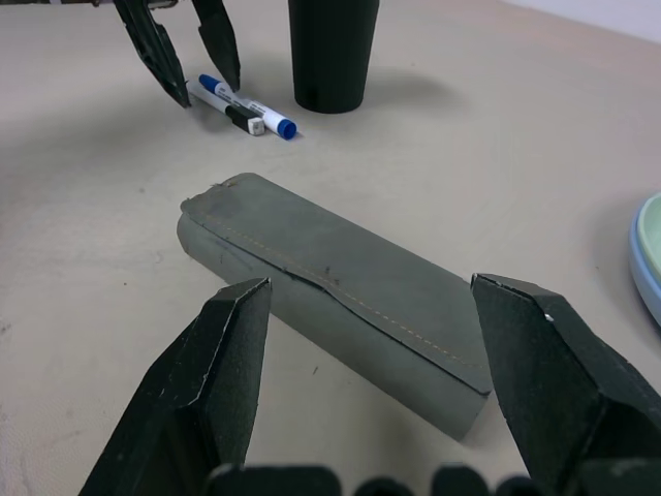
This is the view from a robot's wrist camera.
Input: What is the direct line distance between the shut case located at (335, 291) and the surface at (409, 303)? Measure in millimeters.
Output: Around 28 mm.
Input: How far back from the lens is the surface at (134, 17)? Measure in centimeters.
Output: Maybe 23.4 cm.
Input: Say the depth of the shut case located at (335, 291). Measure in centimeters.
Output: The shut case located at (335, 291) sits about 15.6 cm away.
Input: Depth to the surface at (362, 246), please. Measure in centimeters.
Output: Roughly 17.9 cm.
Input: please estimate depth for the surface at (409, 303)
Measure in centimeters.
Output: Roughly 15.4 cm from the viewpoint.
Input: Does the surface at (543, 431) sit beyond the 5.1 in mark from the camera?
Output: no
